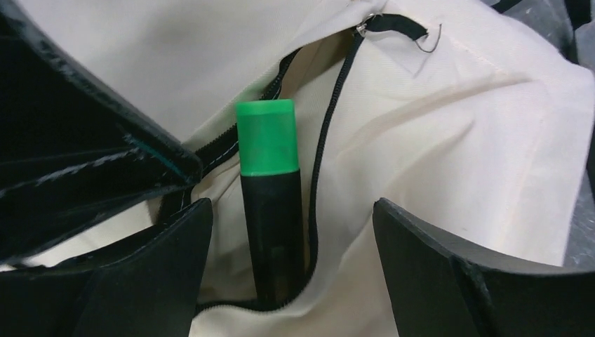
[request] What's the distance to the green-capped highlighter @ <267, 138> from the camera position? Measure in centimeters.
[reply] ~13.2 centimeters.
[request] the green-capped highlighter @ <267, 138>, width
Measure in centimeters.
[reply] ~2.6 centimeters.
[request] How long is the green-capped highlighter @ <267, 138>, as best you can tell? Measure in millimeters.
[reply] ~94 millimeters.
